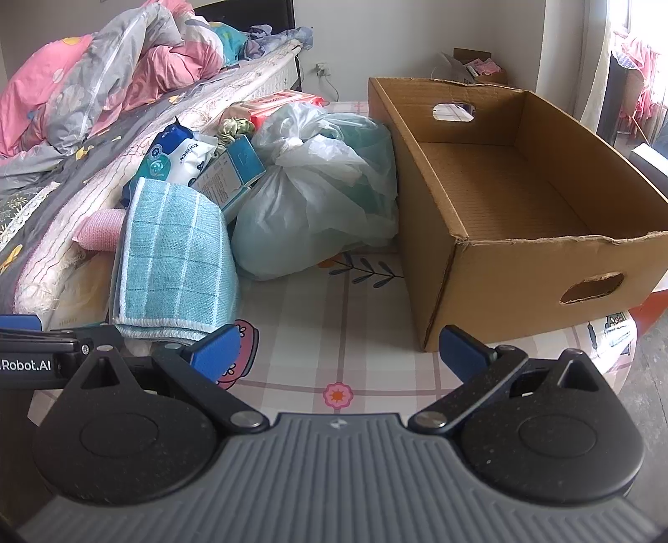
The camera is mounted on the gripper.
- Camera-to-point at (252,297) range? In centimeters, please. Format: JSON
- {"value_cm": 29.0}
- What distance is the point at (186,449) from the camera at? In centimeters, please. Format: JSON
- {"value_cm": 4.5}
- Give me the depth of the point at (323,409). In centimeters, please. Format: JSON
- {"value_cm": 21.0}
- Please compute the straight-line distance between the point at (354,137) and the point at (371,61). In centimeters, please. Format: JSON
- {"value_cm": 182.4}
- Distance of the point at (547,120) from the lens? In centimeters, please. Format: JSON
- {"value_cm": 38.4}
